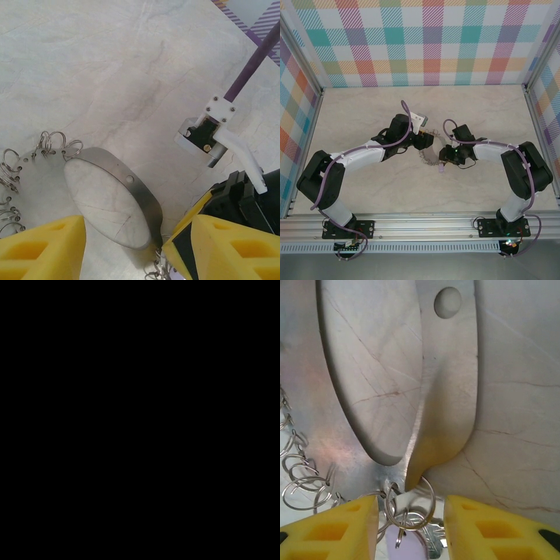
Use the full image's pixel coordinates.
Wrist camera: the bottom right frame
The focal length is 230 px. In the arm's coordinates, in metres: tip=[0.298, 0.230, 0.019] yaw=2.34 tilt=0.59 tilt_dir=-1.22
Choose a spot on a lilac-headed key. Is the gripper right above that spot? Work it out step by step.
Lilac-headed key: at (406, 543)
Where the gripper would land: (421, 497)
Offset right in the image ≈ -0.009 m
Offset up in the image ≈ -0.029 m
Image right, in the arm's axes = (cos(yaw), sin(yaw)) = (cos(2.34), sin(2.34)) = (-0.696, 0.718)
Image up, in the arm's axes = (-sin(yaw), cos(yaw)) = (-0.718, -0.696)
Move = offset right × image right + offset up × image up = -0.009 × (-0.696, 0.718) + (-0.029) × (-0.718, -0.696) = (0.027, 0.014) m
Target = tip + move = (0.298, 0.230) + (0.027, 0.014) = (0.325, 0.244) m
Length of the move = √(0.027² + 0.014²) = 0.030 m
Lined up (within 0.02 m)? 0.030 ≥ 0.02, so no
